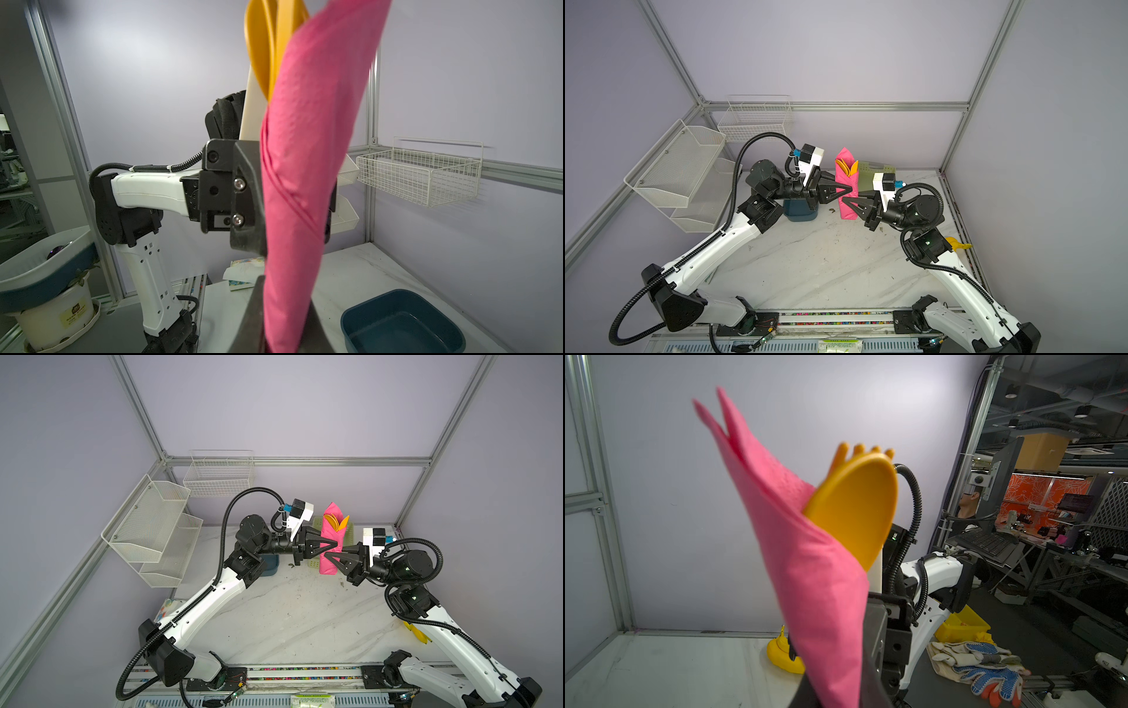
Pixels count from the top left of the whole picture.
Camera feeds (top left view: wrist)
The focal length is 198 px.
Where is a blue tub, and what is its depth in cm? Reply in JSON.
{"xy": [402, 321], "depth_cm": 53.3}
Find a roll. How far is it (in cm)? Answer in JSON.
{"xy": [295, 183], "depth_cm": 5.3}
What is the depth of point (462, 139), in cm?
51.2
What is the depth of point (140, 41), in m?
0.592
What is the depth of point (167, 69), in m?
0.622
